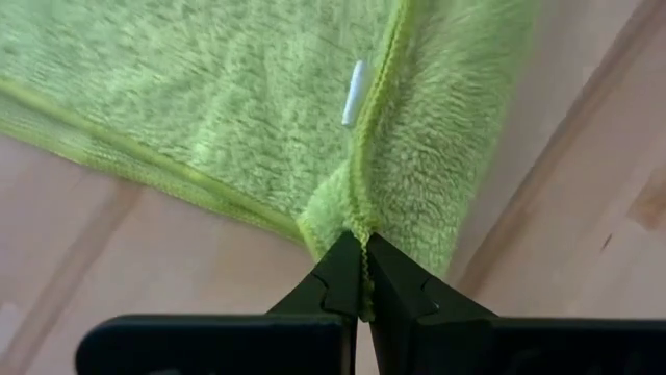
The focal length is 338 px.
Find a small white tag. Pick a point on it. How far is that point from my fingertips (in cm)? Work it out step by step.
Where the fingertips would meet: at (367, 250), depth ≈ 11.0 cm
Small white tag: at (354, 93), depth ≈ 12.4 cm
Ahead = object depth - fingertip depth = 12.4 - 11.0 = 1.4 cm
Right of the fingertips ≈ -0.3 cm
Down from the fingertips ≈ -5.5 cm
Total distance = √(ahead² + right² + down²) = √(1.4² + (-0.3)² + (-5.5)²) = 5.7 cm
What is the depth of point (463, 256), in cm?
12.4
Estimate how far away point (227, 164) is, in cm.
12.2
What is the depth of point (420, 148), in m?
0.121
